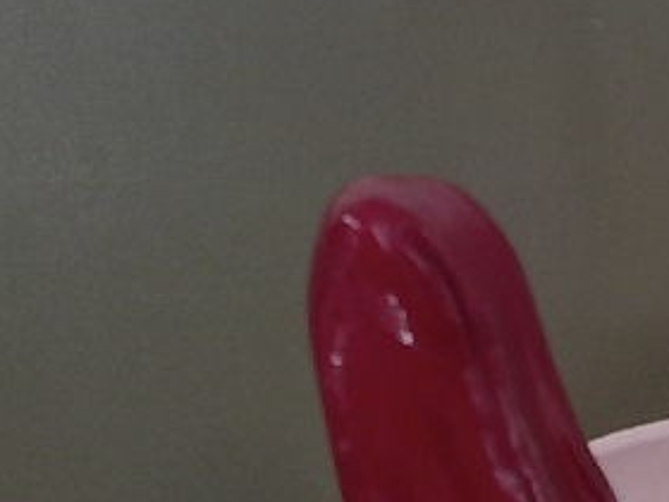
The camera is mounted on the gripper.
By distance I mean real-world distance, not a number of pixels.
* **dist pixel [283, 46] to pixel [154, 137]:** 0.040 m.
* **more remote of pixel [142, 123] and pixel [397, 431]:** Pixel [142, 123].
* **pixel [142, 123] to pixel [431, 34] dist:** 0.077 m.
